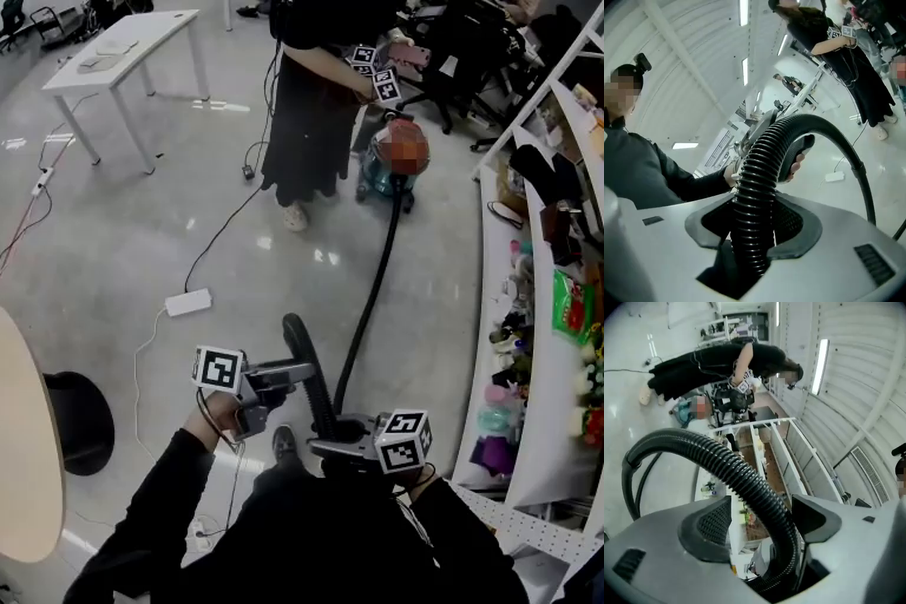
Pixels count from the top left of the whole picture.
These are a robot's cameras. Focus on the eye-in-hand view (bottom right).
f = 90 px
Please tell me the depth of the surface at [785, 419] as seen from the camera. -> The surface at [785, 419] sits about 1.86 m away.
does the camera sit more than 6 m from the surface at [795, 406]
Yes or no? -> No.
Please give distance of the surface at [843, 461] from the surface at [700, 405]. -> Somewhere around 2.60 m.
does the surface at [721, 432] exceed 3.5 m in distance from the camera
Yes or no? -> No.
